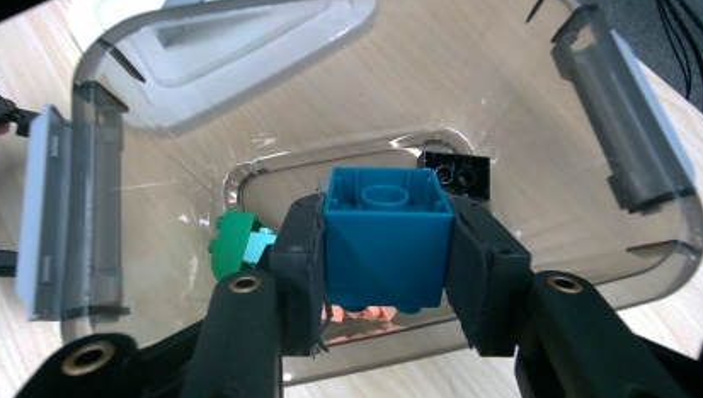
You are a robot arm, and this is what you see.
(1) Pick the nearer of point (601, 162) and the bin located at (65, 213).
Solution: The bin located at (65, 213), by the look of it.
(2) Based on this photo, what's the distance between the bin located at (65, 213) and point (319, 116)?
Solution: That's roughly 19.0 centimeters.
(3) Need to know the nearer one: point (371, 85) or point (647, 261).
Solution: Point (647, 261) is closer to the camera.
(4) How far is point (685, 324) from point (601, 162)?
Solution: Roughly 16.7 centimeters in a straight line.
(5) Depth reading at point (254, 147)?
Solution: It's roughly 28.7 centimeters from the lens.
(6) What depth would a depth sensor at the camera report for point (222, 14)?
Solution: Roughly 16.5 centimeters from the viewpoint.
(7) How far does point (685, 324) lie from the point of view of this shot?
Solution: Depth: 25.1 centimeters.
